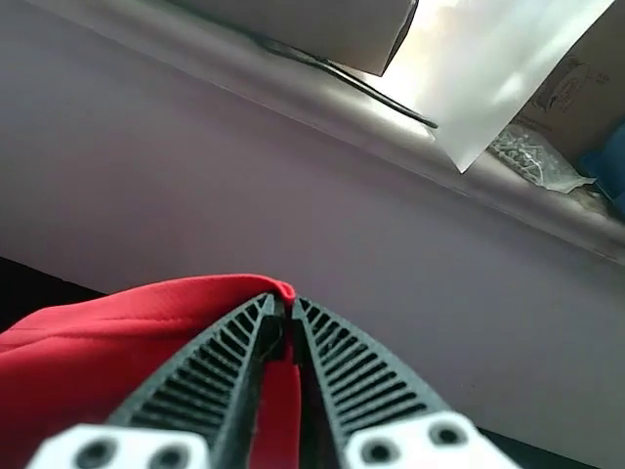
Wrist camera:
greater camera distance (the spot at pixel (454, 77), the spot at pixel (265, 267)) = The spot at pixel (265, 267)
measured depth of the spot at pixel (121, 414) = 8cm
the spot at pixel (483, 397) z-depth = 45cm
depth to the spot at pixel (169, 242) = 39cm
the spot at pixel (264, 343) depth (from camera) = 12cm
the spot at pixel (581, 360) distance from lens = 40cm
